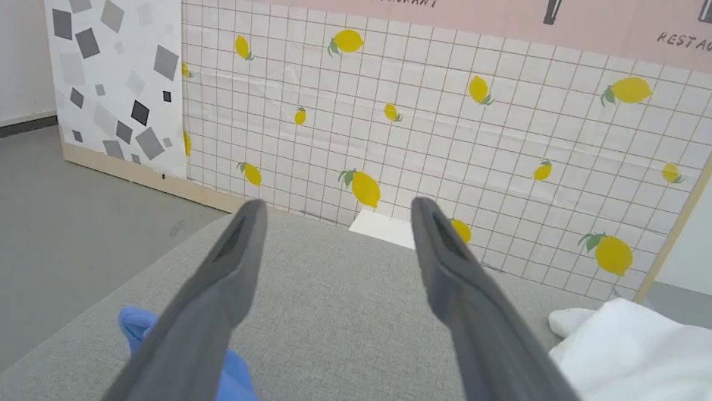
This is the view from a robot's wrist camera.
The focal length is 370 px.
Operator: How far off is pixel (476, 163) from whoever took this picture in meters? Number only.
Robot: 0.910
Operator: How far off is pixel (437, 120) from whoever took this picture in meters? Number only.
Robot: 0.894
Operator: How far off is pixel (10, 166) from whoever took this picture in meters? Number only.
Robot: 1.255
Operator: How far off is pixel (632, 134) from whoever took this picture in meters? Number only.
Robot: 0.800
